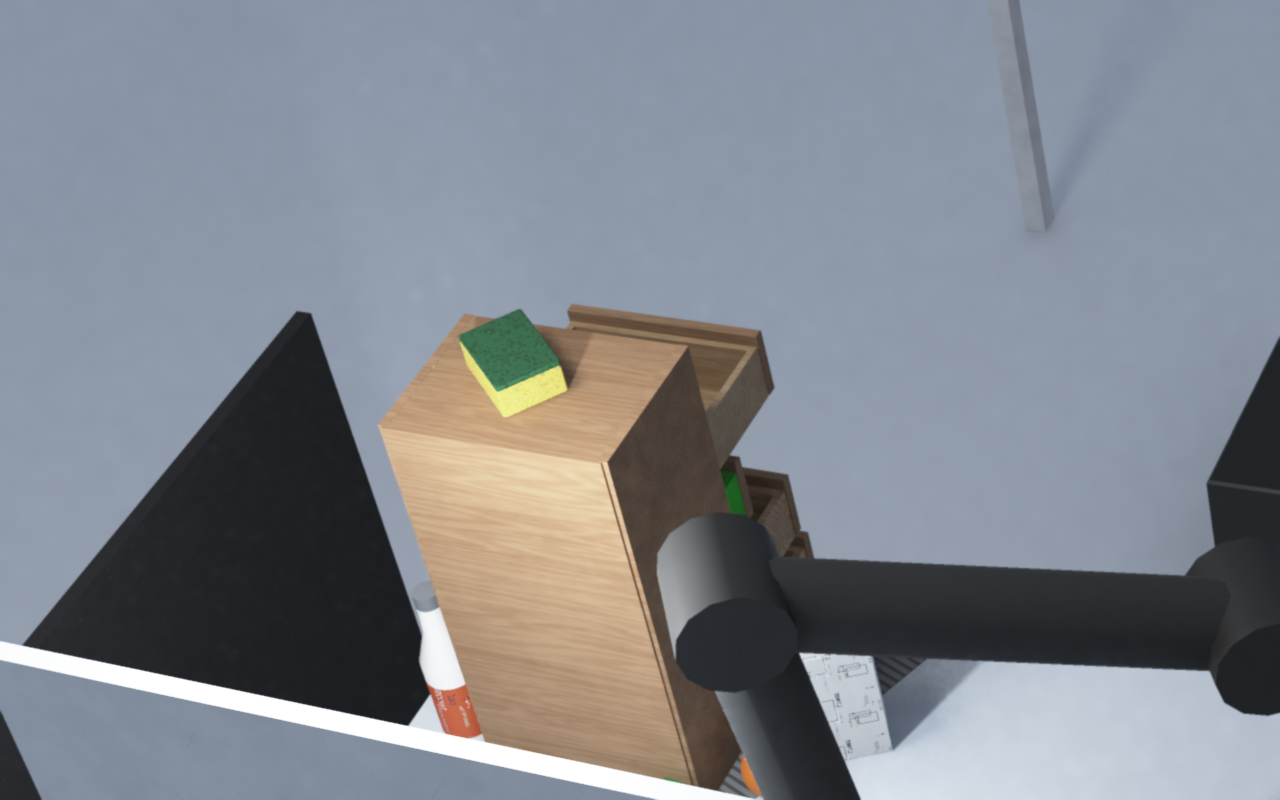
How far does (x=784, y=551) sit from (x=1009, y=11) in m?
2.013

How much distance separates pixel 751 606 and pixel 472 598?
658mm

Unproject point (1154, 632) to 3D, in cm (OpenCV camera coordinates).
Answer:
(44.1, 19.9, 276.1)

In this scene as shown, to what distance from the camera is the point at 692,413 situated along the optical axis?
126.60 inches

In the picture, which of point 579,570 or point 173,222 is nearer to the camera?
point 579,570

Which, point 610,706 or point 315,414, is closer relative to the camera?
point 610,706

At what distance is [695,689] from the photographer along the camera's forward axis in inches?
130.14

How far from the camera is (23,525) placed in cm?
552.8

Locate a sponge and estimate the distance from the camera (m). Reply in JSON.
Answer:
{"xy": [513, 362], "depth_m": 3.162}

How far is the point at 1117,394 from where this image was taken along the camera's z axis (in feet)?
17.021

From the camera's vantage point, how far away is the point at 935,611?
2.746 metres

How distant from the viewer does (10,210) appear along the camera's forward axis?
6.331m

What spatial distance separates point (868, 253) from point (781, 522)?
219.8 centimetres

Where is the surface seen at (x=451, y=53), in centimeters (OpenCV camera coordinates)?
(-37.7, -69.3, 644.2)

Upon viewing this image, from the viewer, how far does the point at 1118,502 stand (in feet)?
16.359

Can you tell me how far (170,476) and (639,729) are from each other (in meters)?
0.617

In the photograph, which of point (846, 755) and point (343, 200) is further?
point (343, 200)

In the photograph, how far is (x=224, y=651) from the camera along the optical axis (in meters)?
3.664
